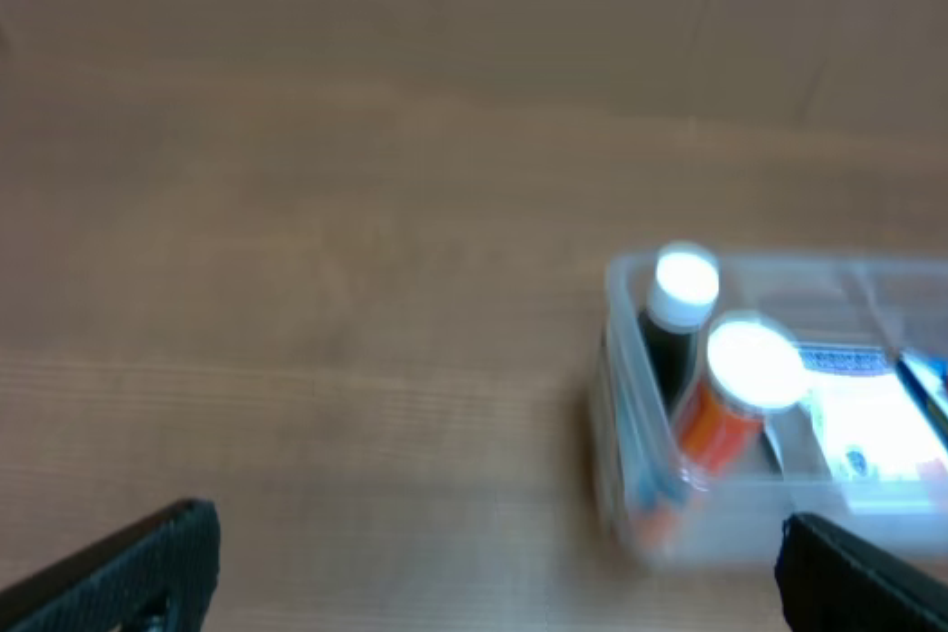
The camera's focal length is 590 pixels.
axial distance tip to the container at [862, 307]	22.8 cm
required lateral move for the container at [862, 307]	Right
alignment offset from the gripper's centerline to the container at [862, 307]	20.5 cm to the right, then 6.2 cm down
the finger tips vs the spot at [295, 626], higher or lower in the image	Higher
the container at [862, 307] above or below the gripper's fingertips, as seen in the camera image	Above
